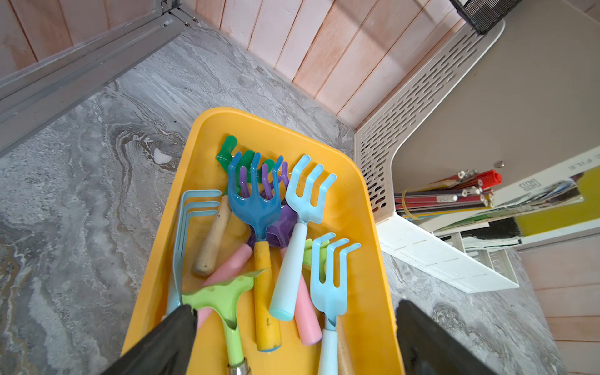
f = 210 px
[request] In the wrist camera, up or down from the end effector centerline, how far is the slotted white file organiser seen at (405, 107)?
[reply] Up by 4.5 cm
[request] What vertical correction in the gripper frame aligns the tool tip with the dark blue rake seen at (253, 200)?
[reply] Down by 2.3 cm
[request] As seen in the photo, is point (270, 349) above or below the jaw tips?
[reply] Below
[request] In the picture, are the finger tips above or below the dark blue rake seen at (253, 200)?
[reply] Below
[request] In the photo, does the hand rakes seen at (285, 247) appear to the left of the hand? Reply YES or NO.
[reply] YES
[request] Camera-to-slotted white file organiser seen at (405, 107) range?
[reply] 37.5 cm
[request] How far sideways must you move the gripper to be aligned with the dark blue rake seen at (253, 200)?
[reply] Left by 4.5 cm
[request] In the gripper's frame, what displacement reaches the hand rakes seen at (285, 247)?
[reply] Left by 1.1 cm; down by 6.6 cm; forward by 11.7 cm
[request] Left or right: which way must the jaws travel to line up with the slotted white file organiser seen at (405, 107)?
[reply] Right
